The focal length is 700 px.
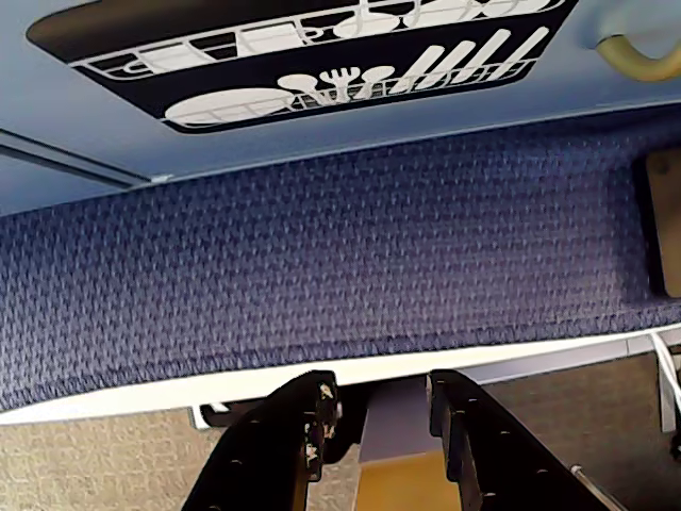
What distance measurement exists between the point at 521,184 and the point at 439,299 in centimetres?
6.0

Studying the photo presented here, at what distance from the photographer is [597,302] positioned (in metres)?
0.293

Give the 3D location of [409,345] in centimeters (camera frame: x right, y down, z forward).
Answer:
(1.9, 4.1, 30.5)

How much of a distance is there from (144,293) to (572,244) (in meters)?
0.191

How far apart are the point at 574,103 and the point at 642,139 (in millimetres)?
35

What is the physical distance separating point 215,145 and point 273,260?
0.198ft

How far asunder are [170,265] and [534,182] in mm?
164

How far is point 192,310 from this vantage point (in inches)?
12.31

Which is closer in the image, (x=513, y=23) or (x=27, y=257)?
(x=513, y=23)

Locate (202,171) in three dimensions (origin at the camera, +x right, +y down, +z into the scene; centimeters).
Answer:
(-7.2, -3.5, 30.7)

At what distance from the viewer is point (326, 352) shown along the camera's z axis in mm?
310

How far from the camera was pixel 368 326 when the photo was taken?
1.010ft

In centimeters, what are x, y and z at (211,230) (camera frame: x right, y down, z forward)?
(-6.8, -0.9, 31.0)

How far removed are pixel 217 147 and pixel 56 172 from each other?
65 millimetres

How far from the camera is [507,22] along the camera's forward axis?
0.613ft

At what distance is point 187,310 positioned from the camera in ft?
1.026

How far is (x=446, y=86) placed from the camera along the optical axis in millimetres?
238

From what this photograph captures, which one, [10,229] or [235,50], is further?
[10,229]

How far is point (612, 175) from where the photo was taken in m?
0.290

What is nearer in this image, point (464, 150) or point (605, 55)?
point (605, 55)

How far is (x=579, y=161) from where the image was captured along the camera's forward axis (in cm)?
29.1
